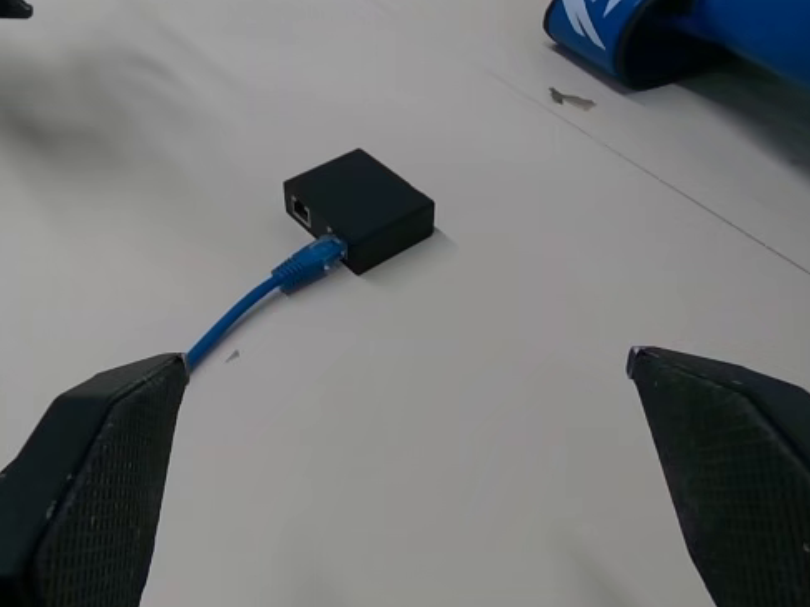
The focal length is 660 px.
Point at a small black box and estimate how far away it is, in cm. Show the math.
Pixel: (350, 197)
Edges: (317, 168), (406, 248)
Span in the image = sqrt((406 - 317)^2 + (248 - 168)^2) = 120 px
Actual span: about 5.5 cm
Distance from the camera = focal length * actual span / span in the image = 660 * 5.5 / 120 = 30.2 cm
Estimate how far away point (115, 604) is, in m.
0.07
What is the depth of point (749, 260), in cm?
29.8
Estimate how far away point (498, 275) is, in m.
0.29
